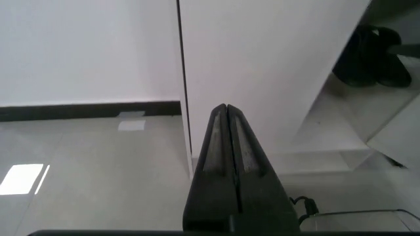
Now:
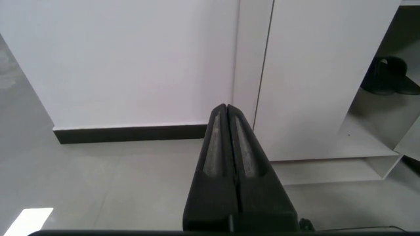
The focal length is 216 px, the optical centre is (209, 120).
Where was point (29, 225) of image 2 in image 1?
out of view
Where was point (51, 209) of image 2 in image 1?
out of view
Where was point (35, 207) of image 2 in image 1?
out of view
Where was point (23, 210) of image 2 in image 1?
out of view
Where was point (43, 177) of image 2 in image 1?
out of view
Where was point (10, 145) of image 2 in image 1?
out of view
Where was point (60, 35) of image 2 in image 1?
out of view
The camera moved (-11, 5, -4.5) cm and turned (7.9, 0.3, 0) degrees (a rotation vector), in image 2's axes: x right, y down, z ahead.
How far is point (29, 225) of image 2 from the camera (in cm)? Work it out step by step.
In image 1: out of view, so can't triangulate
Estimated depth ≈ 53.4 cm
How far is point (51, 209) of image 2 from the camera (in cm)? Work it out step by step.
In image 1: out of view, so can't triangulate
Estimated depth ≈ 55.7 cm
